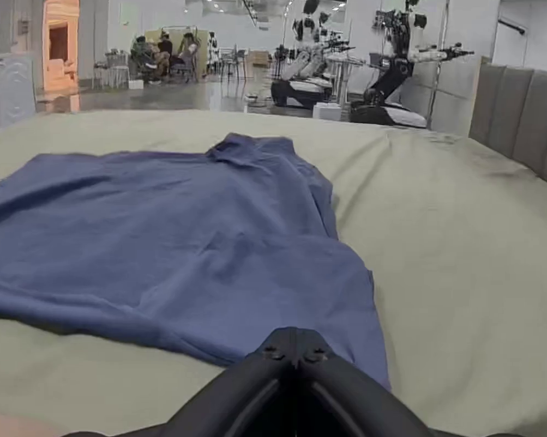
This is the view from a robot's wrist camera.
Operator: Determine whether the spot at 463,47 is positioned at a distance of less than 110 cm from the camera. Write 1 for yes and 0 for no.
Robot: 0
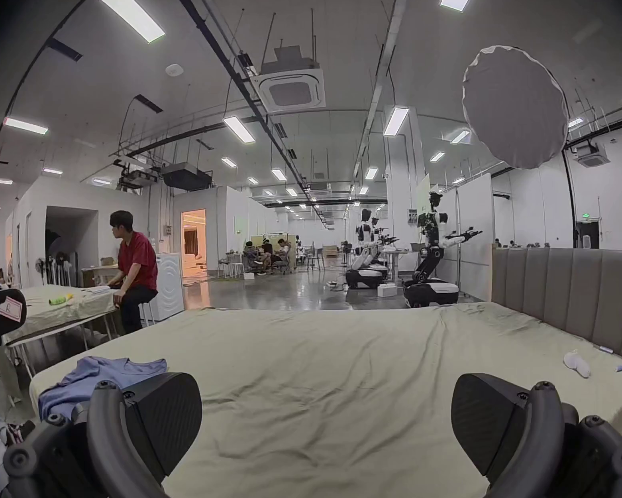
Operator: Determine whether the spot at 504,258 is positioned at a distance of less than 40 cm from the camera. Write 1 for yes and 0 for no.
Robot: 0
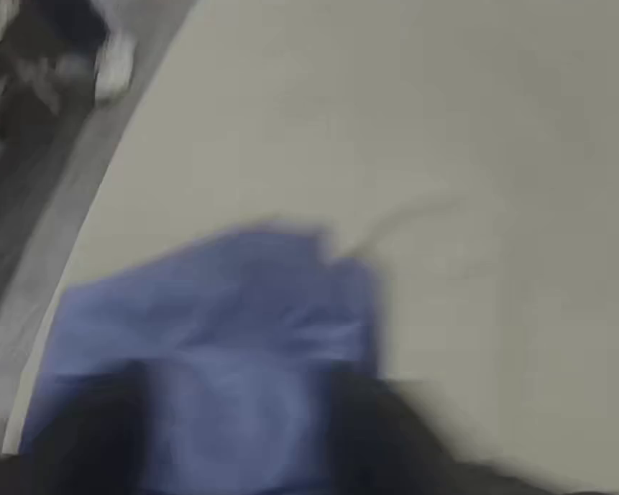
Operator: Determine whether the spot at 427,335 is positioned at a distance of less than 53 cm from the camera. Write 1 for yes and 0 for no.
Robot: 1
